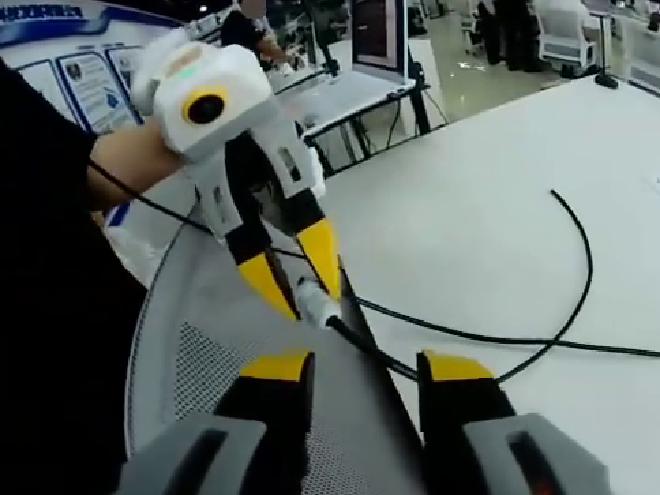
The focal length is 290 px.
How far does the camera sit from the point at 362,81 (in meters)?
0.630

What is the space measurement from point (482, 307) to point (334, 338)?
0.185m

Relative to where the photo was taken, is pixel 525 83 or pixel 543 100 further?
pixel 525 83

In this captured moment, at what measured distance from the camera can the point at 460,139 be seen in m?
0.573

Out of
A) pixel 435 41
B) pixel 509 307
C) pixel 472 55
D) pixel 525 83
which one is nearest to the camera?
pixel 509 307

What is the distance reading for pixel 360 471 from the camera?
0.679ft

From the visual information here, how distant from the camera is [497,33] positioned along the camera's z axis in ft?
7.472

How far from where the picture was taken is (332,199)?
0.593 metres

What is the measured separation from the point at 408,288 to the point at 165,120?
343 mm

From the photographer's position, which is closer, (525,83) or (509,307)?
(509,307)

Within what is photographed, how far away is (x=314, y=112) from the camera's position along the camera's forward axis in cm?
59.1

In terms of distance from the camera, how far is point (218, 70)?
0.125 meters

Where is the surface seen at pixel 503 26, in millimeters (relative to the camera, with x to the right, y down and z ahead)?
(1904, -2543, 2111)

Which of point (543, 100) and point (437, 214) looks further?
point (543, 100)

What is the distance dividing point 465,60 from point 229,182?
13.478 feet

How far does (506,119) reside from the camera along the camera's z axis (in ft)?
1.853

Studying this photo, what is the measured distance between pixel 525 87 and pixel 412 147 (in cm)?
251.6

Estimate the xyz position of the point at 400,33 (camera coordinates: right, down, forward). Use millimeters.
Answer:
(126, -428, 447)

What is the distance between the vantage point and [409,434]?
265 millimetres

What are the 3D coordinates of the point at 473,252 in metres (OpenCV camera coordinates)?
(0.202, 0.010, 0.371)

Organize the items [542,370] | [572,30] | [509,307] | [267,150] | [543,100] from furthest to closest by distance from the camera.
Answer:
[572,30], [543,100], [509,307], [542,370], [267,150]

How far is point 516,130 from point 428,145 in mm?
218
